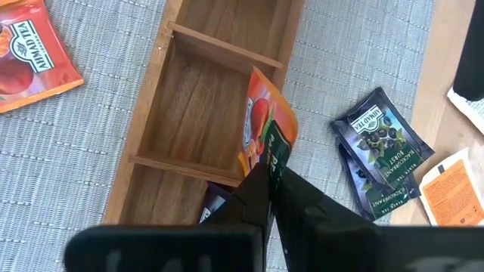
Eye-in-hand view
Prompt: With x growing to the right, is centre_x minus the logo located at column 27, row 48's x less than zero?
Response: no

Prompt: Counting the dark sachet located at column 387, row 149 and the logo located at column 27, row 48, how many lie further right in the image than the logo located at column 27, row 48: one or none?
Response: one

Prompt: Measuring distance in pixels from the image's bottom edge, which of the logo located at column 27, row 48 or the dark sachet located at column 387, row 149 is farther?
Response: the logo

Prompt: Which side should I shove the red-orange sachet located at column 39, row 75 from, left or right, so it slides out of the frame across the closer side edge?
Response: right

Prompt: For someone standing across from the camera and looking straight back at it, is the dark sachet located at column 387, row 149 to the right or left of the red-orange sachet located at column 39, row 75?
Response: left

